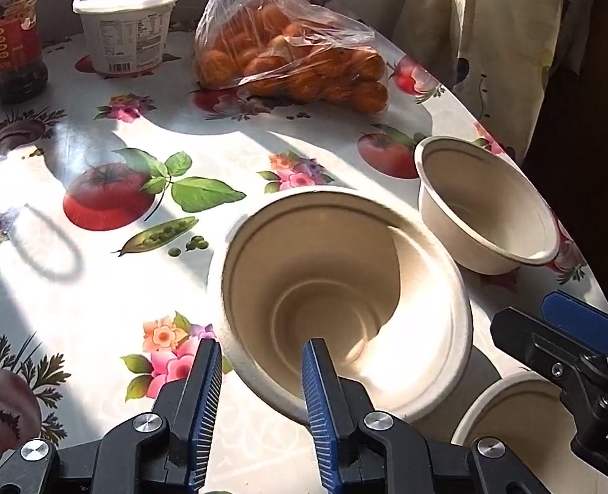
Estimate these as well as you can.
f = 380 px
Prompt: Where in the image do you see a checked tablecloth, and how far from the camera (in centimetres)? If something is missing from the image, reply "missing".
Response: missing

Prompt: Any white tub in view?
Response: Yes

